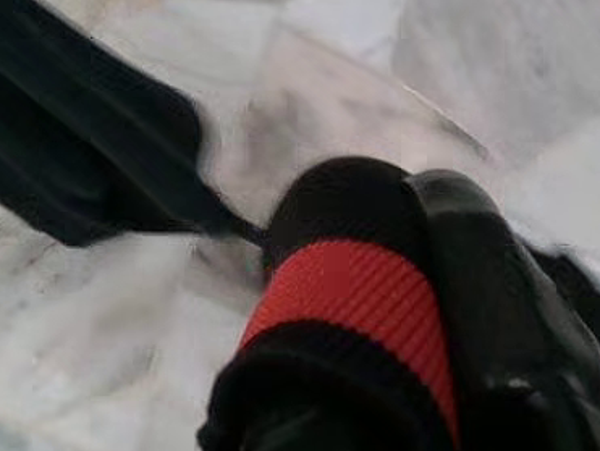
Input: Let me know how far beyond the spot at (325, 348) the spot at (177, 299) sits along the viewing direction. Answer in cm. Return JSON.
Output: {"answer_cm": 73.2}
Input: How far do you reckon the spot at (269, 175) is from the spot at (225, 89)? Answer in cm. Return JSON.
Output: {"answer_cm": 14.8}
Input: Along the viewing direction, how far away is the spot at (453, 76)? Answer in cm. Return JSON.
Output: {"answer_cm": 79.2}
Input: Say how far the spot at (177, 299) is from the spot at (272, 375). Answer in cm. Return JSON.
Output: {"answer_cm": 74.9}
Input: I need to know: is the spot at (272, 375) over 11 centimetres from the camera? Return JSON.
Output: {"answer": false}
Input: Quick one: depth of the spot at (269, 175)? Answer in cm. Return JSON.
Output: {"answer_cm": 82.5}
